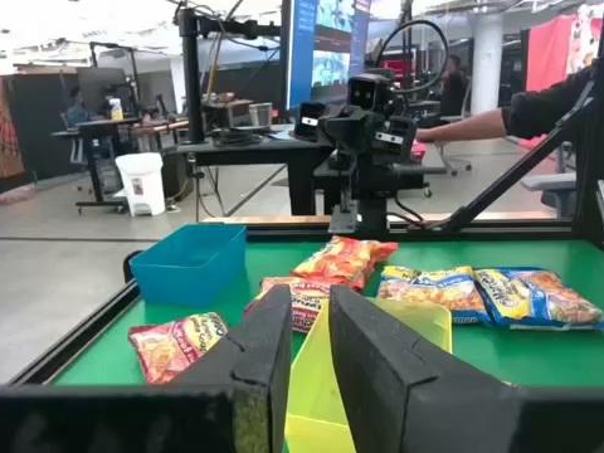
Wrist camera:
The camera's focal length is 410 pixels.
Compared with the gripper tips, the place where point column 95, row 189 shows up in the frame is higher.
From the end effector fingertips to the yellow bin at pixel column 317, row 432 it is 0.216 metres.
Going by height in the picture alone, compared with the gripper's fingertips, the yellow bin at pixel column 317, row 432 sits lower.
